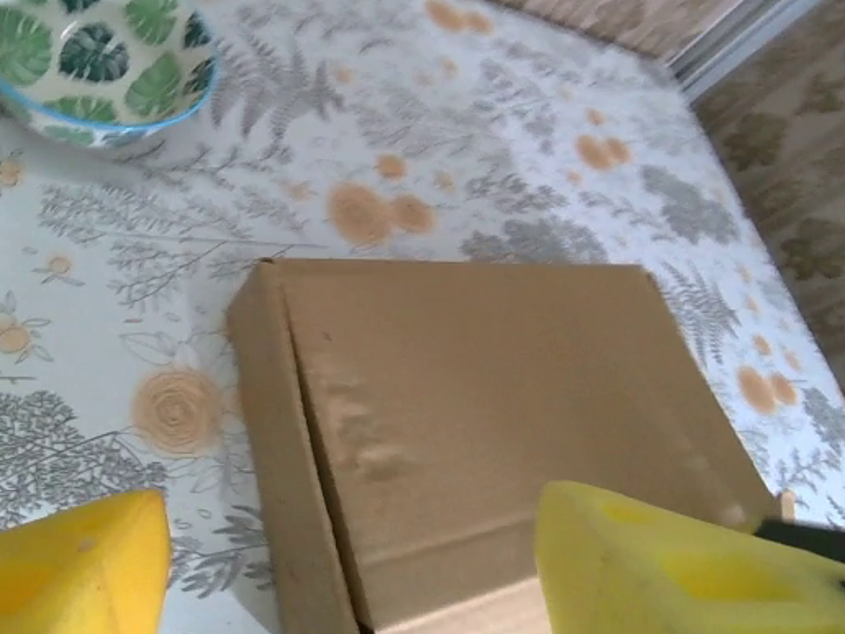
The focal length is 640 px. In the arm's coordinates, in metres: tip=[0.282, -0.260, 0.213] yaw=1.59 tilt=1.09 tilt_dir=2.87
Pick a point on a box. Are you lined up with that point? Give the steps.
Box: at (418, 393)
Spot straight below the gripper: (106, 621)
Gap right in the image ≈ 0.109 m
Gap up in the image ≈ 0.091 m
Image right, in the arm's axes = (cos(yaw), sin(yaw)) = (cos(1.59), sin(1.59)) = (-0.019, 1.000)
Image up, in the arm's axes = (-sin(yaw), cos(yaw)) = (-1.000, -0.019)
Move = gap right * image right + gap up * image up = 0.109 * (-0.019, 1.000) + 0.091 * (-1.000, -0.019) = (-0.093, 0.107) m
New position = tip + move = (0.282, -0.260) + (-0.093, 0.107) = (0.189, -0.153) m
Length of the move = sqrt((-0.093)^2 + 0.107^2) = 0.142 m
Lined up (within 0.02 m)? 0.142 >= 0.02, so no
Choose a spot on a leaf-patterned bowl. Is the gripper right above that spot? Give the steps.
Leaf-patterned bowl: at (97, 53)
Spot straight below the gripper: (106, 621)
Gap right in the image ≈ -0.060 m
Gap up in the image ≈ 0.275 m
Image right, in the arm's axes = (cos(yaw), sin(yaw)) = (cos(1.59), sin(1.59)) = (-0.019, 1.000)
Image up, in the arm's axes = (-sin(yaw), cos(yaw)) = (-1.000, -0.019)
Move = gap right * image right + gap up * image up = -0.060 * (-0.019, 1.000) + 0.275 * (-1.000, -0.019) = (-0.274, -0.065) m
New position = tip + move = (0.282, -0.260) + (-0.274, -0.065) = (0.008, -0.325) m
Length of the move = sqrt((-0.274)^2 + (-0.065)^2) = 0.282 m
Lined up (within 0.02 m)? 0.282 >= 0.02, so no
